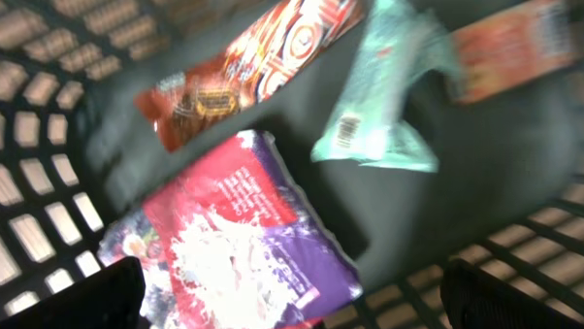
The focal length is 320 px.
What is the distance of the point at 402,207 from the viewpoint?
0.253m

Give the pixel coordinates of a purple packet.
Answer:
(232, 234)

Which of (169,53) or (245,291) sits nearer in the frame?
(245,291)

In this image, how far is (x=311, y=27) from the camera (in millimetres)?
203

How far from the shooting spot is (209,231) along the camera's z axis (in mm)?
187

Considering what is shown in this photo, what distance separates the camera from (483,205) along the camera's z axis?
25.4 cm

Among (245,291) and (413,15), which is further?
(413,15)

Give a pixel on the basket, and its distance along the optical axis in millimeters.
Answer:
(26,234), 169 millimeters

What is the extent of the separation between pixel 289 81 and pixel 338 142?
0.058m

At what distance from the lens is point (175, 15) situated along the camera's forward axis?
184 mm

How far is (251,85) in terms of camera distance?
0.215 m

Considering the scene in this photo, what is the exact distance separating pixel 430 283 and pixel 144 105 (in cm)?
24.3

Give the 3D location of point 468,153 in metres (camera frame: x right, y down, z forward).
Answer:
(0.139, -0.008, 0.247)

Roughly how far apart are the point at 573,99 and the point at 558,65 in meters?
0.040

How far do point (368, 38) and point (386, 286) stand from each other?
188mm

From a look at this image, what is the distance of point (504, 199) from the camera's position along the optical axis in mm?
253

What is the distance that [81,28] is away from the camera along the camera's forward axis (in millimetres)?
161

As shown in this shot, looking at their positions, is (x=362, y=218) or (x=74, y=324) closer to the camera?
(x=74, y=324)

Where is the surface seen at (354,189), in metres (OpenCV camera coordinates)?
(0.049, 0.020, 0.250)
